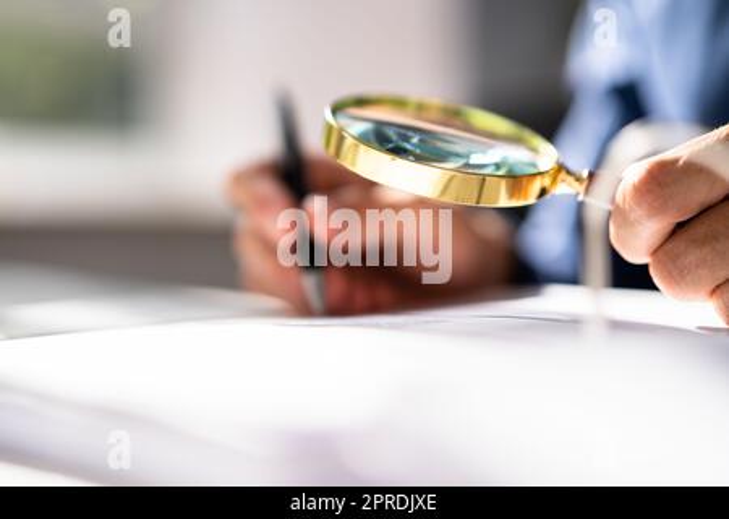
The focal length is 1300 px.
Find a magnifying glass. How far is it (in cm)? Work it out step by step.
Location: (447, 151)
Edge pixels: (324, 125), (606, 203)
Apparent span = √((606 - 324)² + (203 - 125)²) = 293 px
True span ≈ 9.7 cm
Depth = focal length · true span / apparent span = 1300 · 9.7 / 293 = 43.0 cm
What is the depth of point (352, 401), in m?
0.382
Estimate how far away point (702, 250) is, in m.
0.397
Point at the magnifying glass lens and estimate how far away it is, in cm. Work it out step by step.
Location: (438, 143)
Edge pixels: (334, 115), (543, 167)
Apparent span = √((543 - 334)² + (167 - 115)²) = 215 px
True span ≈ 7.3 cm
Depth = focal length · true span / apparent span = 1300 · 7.3 / 215 = 44.1 cm
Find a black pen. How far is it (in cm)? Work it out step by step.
Location: (298, 192)
Edge pixels: (281, 93), (318, 313)
Apparent span = √((318 - 281)² + (313 - 93)²) = 223 px
True span ≈ 10.0 cm
Depth = focal length · true span / apparent span = 1300 · 10.0 / 223 = 58.3 cm
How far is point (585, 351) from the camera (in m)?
0.412
